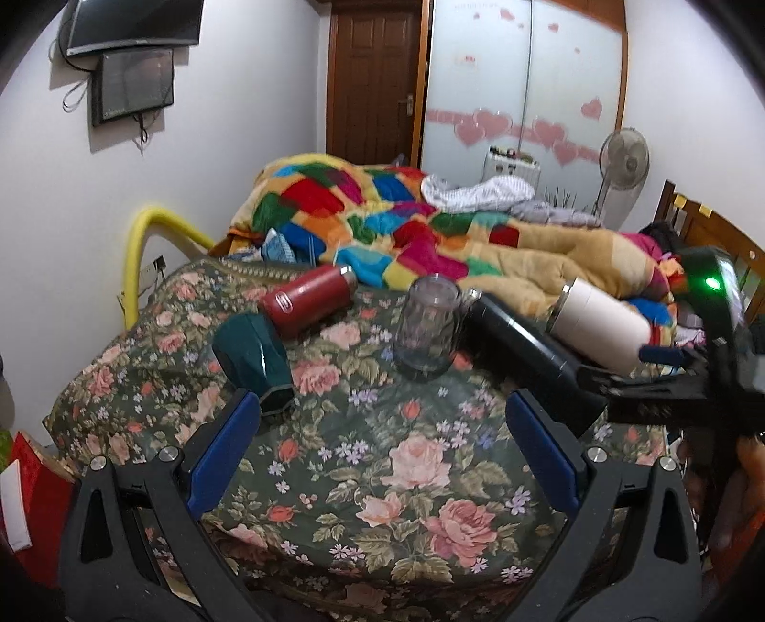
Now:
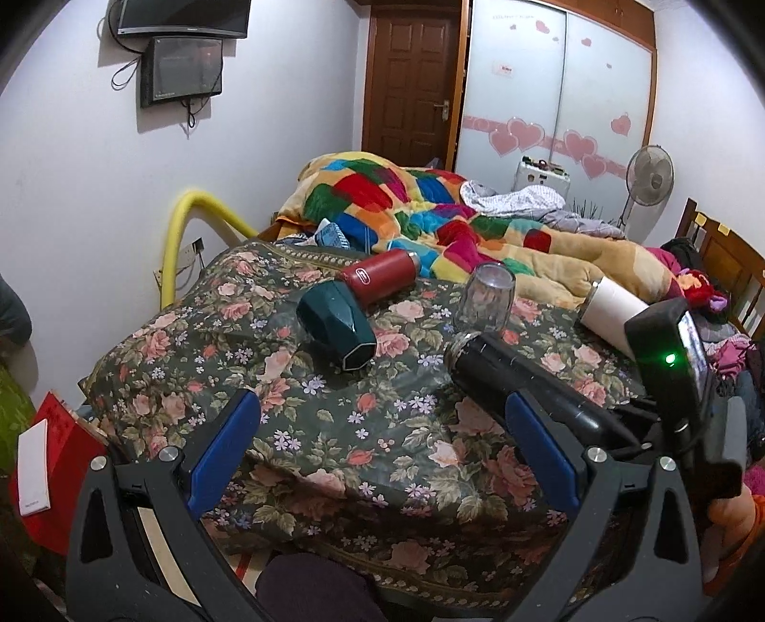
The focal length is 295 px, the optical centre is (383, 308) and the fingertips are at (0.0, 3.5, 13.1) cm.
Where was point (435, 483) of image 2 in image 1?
[364, 544]
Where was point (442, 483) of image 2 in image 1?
[371, 544]
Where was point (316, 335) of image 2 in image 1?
[230, 376]
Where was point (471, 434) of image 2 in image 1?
[408, 487]
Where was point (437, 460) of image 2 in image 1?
[366, 518]
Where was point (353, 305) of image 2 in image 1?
[267, 341]
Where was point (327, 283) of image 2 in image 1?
[242, 317]
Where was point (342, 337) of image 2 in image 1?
[252, 380]
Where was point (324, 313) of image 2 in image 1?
[233, 354]
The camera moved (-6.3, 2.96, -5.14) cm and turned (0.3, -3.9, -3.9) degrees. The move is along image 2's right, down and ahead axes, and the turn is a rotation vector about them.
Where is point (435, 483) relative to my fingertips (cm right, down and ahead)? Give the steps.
Match in image 1: (364, 544)
Lens distortion: too large to triangulate
Estimated depth ≈ 23.0 cm
Right of the camera ≈ 4.8 cm
Down from the camera ≈ 15.8 cm
Offset = (right, down, depth) - fingertips = (4.8, 15.8, 23.0) - (0.0, 3.5, 13.1) = (4.8, 12.3, 9.9) cm
Between the fingers? no
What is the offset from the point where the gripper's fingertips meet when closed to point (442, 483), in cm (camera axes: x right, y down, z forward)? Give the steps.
Match in image 1: (371, 544)
Lens distortion: too large to triangulate
Estimated depth ≈ 22.9 cm
Right of the camera ≈ 5.3 cm
Down from the camera ≈ 15.8 cm
Offset = (right, down, depth) - fingertips = (5.3, 15.8, 22.9) - (0.0, 3.5, 13.1) = (5.3, 12.3, 9.8) cm
Between the fingers? no
